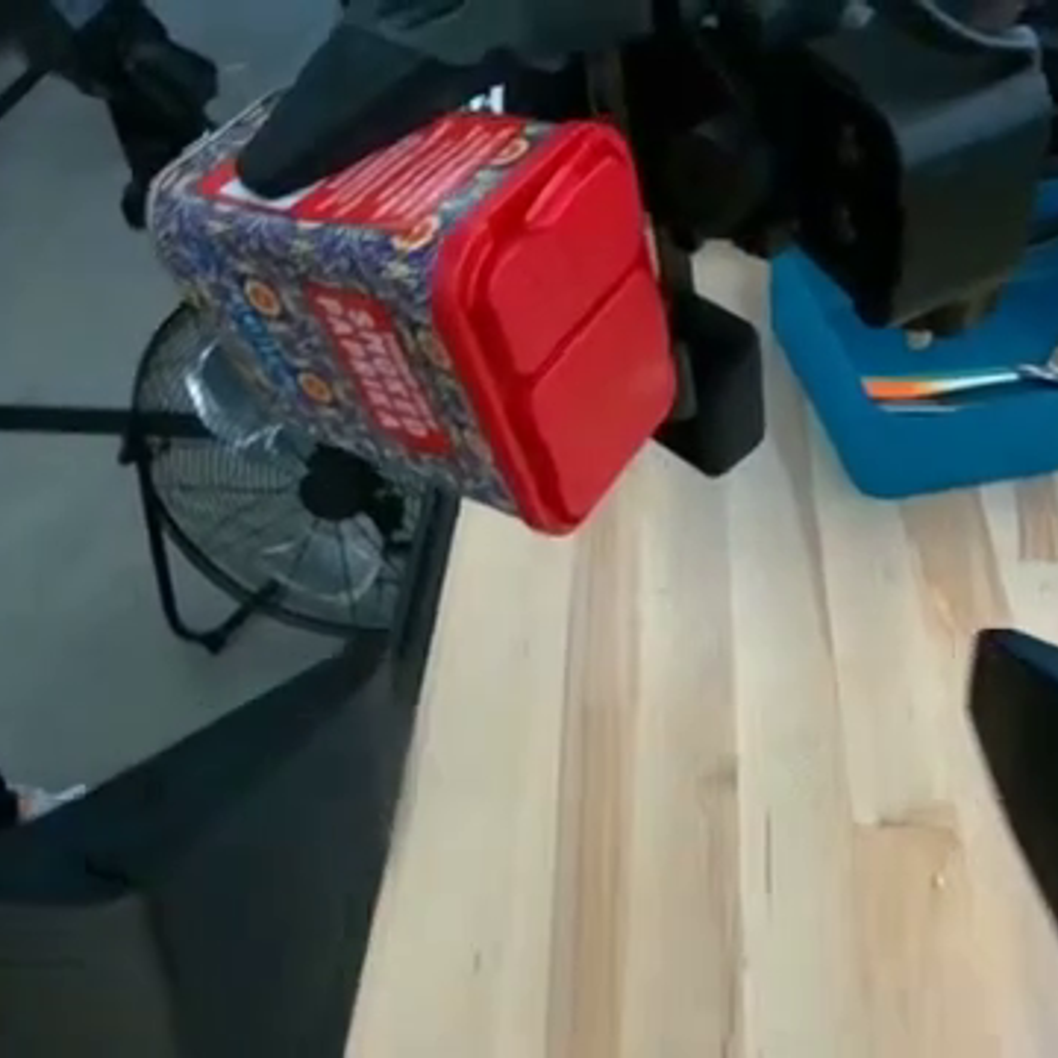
What is the true length of the red-lidded rectangular spice tin, not its size in pixels in cm?
9.4 cm
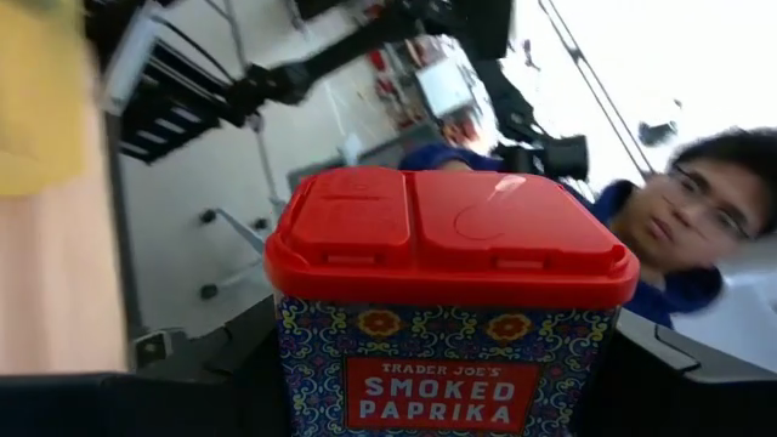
What is the true length of the red lid, not its size in pixels in cm?
6.0 cm
